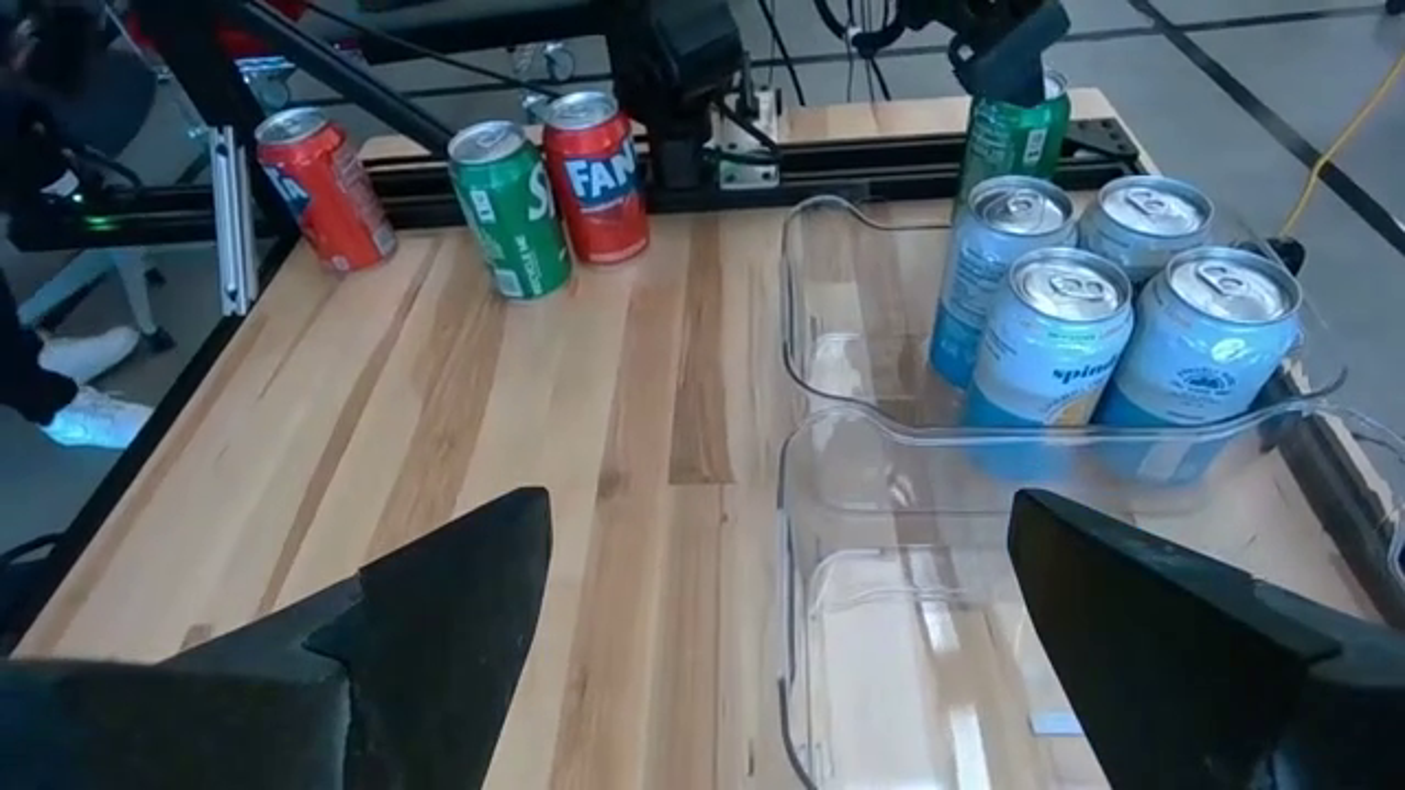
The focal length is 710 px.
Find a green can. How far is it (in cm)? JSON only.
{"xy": [495, 156], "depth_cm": 47.7}
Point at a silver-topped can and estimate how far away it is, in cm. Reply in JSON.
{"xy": [1017, 211], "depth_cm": 37.8}
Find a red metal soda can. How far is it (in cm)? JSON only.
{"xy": [310, 161], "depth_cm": 53.9}
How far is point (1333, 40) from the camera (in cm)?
259.4
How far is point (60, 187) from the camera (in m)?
0.672
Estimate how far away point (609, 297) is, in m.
0.559
